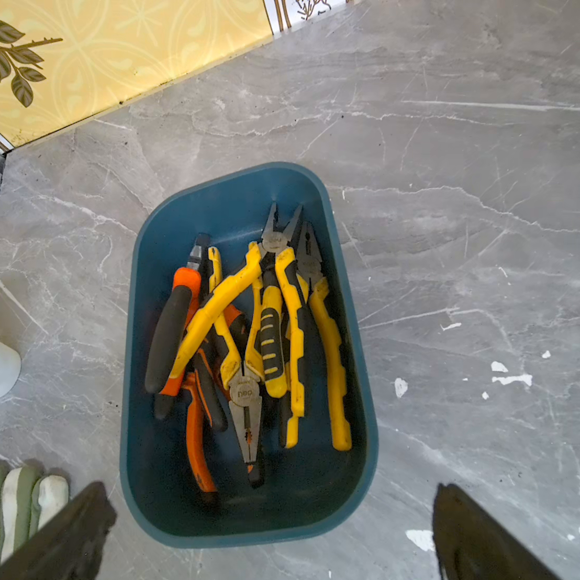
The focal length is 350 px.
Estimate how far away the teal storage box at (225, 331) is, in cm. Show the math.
Physical size ≈ 24.9 cm
Edge pixels: (198, 185), (265, 542)
Size in pixels = √((265 - 198)² + (542 - 185)²) = 363 px
Depth = focal length · physical size / size in pixels = 350 · 24.9 / 363 = 24.0 cm
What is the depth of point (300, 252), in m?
0.296
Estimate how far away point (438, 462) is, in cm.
23.4
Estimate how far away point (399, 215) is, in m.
0.305
